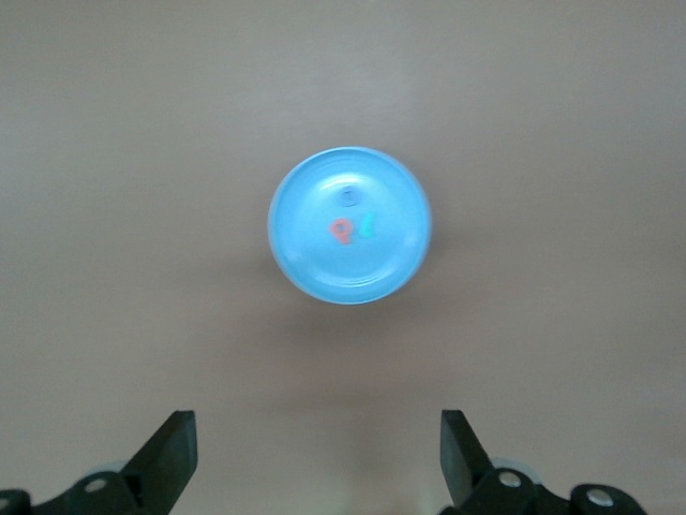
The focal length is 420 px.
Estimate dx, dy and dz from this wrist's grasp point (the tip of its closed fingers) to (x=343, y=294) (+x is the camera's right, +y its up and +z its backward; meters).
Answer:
(0.007, 0.020, -0.377)

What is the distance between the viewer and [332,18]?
482 mm

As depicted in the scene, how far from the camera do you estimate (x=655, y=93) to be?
504mm

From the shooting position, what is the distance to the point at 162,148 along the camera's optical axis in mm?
515

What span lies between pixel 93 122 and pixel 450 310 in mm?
515

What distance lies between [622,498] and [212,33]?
55.2cm

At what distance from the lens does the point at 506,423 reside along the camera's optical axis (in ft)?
1.99

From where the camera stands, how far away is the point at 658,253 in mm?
550

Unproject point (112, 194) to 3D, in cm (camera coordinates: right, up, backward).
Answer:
(-30.0, 8.6, -52.8)

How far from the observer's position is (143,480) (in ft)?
0.37

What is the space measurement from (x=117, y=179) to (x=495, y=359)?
560 millimetres

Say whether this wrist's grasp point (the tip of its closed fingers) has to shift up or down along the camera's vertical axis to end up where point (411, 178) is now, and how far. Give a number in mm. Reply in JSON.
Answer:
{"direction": "up", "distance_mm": 164}

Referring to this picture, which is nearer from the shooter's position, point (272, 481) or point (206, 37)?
point (206, 37)

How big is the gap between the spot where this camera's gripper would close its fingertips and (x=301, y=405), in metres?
0.46

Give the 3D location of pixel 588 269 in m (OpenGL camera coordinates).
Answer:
(0.326, -0.010, -0.555)

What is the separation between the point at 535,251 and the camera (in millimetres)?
549

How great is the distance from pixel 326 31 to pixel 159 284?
1.261 feet

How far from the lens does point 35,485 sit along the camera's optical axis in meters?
0.63

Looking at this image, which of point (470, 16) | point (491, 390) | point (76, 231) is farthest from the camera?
point (491, 390)

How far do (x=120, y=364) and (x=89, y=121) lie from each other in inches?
12.81

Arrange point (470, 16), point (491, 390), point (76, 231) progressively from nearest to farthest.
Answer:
point (470, 16)
point (76, 231)
point (491, 390)

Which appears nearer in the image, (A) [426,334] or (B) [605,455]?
(A) [426,334]

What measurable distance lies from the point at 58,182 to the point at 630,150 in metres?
0.73

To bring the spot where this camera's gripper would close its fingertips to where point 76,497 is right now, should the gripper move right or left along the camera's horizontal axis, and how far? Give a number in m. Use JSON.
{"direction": "left", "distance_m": 0.054}

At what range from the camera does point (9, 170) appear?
52.0 centimetres

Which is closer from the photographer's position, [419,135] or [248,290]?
[419,135]

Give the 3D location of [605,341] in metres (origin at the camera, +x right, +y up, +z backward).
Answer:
(0.363, -0.112, -0.578)
